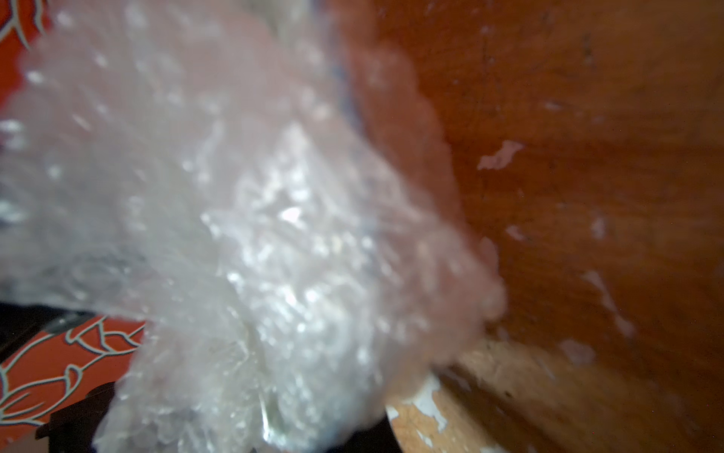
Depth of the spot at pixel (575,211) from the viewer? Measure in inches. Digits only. 2.5
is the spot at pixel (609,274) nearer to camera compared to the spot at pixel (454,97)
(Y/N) Y
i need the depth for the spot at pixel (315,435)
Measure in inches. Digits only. 2.5
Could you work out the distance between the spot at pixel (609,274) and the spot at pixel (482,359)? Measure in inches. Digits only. 1.6
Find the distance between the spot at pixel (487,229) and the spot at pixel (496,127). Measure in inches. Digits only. 1.1
